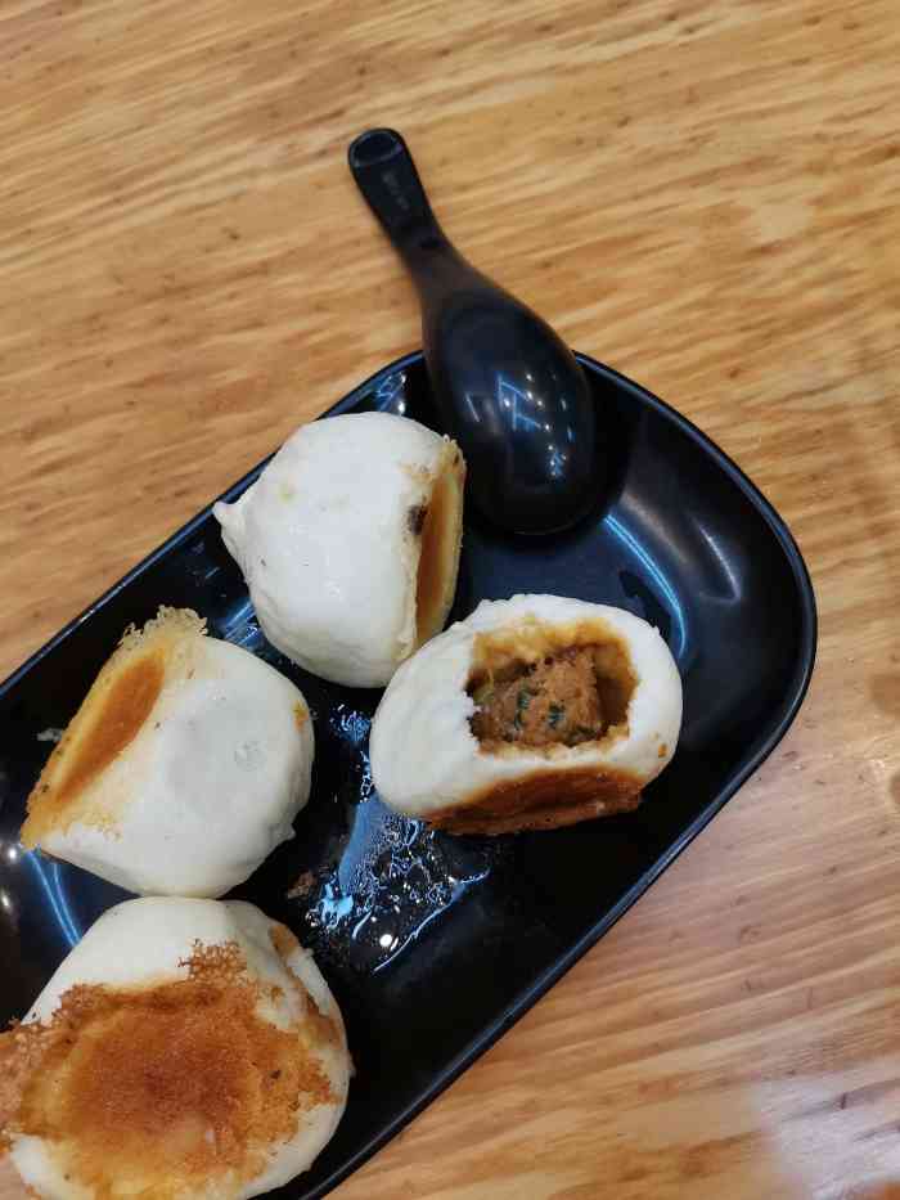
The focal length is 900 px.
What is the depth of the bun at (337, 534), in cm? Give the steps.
Endpoints: (344, 414), (346, 686)
True size ≈ 6.8 cm
Size in pixels = √((346 − 344)² + (686 − 414)²) = 272 px
Distance = focal length × true size ÷ size in pixels = 900 × 6.8 ÷ 272 = 22.5 cm
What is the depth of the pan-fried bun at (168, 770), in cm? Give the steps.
Endpoints: (253, 654), (111, 884)
True size ≈ 6.5 cm
Size in pixels = √((253 − 111)² + (884 − 654)²) = 270 px
Distance = focal length × true size ÷ size in pixels = 900 × 6.5 ÷ 270 = 21.7 cm
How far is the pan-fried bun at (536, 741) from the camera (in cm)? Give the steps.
Endpoints: (371, 721), (682, 721)
True size ≈ 7.1 cm
Size in pixels = 682 − 371 = 311 px
Distance = focal length × true size ÷ size in pixels = 900 × 7.1 ÷ 311 = 20.5 cm
